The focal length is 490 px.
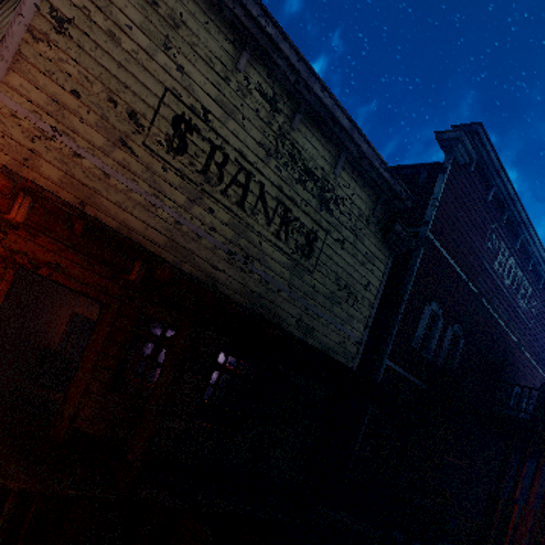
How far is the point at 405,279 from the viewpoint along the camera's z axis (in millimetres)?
14616

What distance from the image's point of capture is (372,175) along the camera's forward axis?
39.5 ft

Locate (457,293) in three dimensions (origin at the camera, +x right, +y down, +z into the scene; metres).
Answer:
(6.07, 0.76, 17.08)

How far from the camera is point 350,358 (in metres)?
12.5

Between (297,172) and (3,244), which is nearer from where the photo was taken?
(3,244)

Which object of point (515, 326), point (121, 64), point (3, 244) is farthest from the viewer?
point (515, 326)

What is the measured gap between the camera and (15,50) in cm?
609

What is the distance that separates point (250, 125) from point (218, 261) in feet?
8.44

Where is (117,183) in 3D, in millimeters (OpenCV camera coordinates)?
(-2359, -1336, 7283)

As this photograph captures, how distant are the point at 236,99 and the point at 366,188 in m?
4.50

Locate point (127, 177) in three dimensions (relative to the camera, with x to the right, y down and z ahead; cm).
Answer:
(-225, -145, 740)

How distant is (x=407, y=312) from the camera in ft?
48.1

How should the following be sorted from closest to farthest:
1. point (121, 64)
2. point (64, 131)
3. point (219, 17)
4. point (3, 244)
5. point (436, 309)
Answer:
point (3, 244) < point (64, 131) < point (121, 64) < point (219, 17) < point (436, 309)

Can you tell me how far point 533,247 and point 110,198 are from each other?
19393 mm

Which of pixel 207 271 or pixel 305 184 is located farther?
pixel 305 184

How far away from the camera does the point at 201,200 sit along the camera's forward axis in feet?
28.0

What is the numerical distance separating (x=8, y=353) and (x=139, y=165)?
9258mm

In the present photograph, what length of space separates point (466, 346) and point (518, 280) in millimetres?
5036

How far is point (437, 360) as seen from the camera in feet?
54.0

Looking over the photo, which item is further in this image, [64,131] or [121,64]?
[121,64]

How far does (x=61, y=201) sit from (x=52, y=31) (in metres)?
3.39

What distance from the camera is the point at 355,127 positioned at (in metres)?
11.1

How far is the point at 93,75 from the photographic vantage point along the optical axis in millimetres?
6891
